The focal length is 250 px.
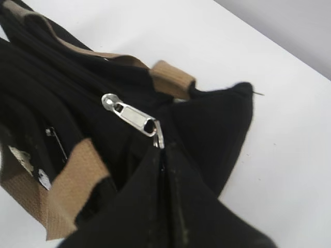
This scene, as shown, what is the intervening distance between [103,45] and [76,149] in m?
0.275

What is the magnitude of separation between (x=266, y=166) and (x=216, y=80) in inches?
5.05

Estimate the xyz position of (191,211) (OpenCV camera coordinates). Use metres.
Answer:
(0.007, 0.026, 0.070)

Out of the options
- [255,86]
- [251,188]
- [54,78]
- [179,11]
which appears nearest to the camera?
[54,78]

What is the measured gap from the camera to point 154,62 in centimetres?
36.6

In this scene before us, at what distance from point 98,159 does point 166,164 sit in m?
0.051

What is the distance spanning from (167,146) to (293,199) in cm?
23.4

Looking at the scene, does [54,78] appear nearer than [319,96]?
Yes

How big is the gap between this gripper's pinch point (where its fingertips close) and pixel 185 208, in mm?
51

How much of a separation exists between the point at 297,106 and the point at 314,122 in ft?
0.091

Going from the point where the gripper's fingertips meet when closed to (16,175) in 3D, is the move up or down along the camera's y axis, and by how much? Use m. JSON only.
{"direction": "down", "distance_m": 0.033}

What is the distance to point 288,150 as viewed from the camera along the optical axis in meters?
0.307

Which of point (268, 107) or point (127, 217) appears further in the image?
point (268, 107)

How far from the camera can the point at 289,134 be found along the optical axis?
1.031 ft

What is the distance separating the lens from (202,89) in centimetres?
34.5

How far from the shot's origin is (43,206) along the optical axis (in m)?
0.253

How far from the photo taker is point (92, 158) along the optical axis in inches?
5.34

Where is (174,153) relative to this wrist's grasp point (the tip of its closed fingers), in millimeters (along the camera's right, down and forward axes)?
(5, -9, -13)

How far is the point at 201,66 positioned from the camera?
358 mm

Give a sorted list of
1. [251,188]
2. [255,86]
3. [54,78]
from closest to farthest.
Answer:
1. [54,78]
2. [251,188]
3. [255,86]

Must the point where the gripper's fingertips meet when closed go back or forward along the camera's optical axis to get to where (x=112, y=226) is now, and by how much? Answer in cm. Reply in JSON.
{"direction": "back", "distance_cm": 5.9}

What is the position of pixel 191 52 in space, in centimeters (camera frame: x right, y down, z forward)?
(3.5, -8.9, 36.7)

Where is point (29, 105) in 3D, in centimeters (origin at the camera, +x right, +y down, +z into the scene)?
(-9.8, -0.7, 18.3)

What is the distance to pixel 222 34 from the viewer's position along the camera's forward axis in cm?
37.5

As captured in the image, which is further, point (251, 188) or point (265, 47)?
point (265, 47)

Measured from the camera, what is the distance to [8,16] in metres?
0.178

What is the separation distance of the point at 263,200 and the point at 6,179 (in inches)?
10.42
